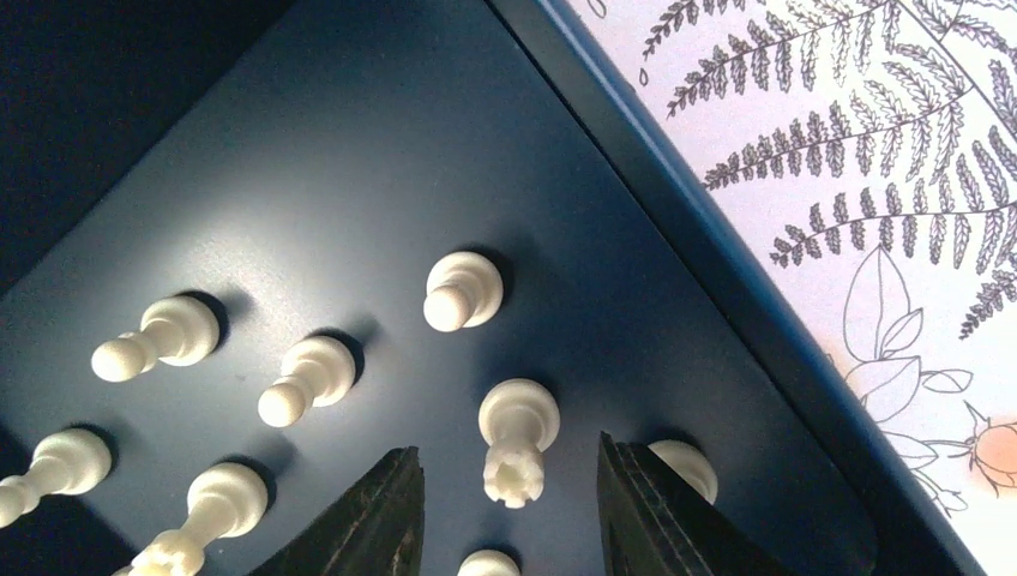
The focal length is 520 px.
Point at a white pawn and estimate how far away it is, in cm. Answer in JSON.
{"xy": [72, 461], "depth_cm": 11.9}
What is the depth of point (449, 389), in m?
0.117
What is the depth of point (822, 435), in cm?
11.4
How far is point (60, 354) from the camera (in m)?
0.120
